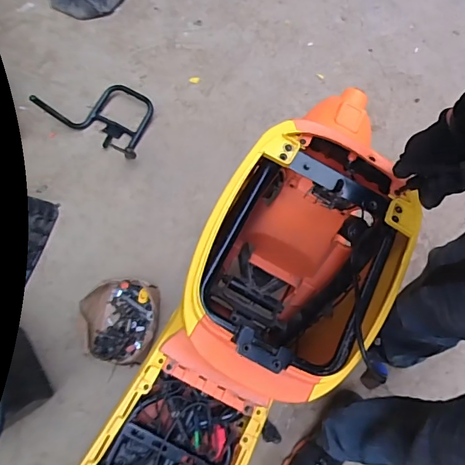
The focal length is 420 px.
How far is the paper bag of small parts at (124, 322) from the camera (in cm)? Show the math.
Opposite edges: (119, 280), (119, 365)
Real span ~ 21.0 cm
Apparent span = 365 - 280 = 85 px
Distance from the camera = focal length * real span / apparent span = 420 * 21.0 / 85 = 103.8 cm
